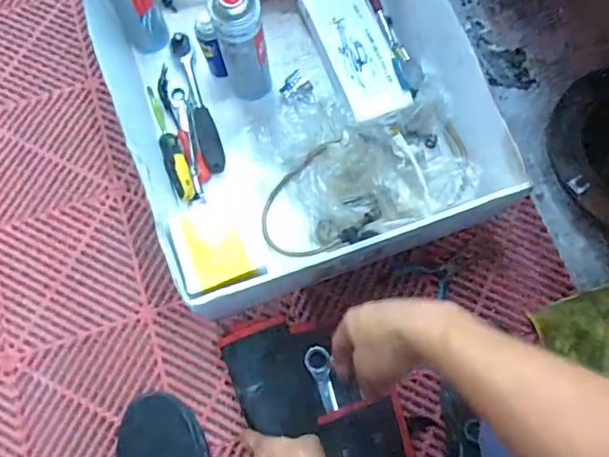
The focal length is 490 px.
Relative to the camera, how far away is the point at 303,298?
0.703m

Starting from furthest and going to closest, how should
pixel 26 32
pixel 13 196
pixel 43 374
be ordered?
1. pixel 26 32
2. pixel 13 196
3. pixel 43 374

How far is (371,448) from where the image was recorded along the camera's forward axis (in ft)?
2.120

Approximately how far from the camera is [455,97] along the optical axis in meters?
0.693

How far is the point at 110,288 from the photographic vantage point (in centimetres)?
70.3

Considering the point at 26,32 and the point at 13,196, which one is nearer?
the point at 13,196

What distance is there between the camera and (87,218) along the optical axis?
73.0 cm

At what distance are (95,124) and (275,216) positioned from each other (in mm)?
321

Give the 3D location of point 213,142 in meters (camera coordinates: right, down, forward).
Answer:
(-0.135, -0.127, 0.724)

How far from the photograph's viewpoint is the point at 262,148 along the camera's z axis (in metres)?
0.744

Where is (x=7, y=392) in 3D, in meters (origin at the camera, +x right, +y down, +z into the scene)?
(-0.398, 0.219, 0.661)

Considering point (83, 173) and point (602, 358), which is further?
point (83, 173)

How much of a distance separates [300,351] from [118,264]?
0.288 metres

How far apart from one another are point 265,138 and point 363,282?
0.853 ft

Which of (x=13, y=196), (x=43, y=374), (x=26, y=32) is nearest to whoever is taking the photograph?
(x=43, y=374)

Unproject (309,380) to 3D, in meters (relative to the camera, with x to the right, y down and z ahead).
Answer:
(0.007, 0.205, 0.673)

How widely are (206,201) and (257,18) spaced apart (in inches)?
10.85

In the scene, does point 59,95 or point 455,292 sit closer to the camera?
point 455,292

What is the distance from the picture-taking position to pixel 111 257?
71.3 centimetres

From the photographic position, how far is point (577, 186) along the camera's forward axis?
701mm

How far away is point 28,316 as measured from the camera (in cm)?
68.7

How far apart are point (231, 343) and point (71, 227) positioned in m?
0.309

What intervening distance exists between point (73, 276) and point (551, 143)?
29.53 inches
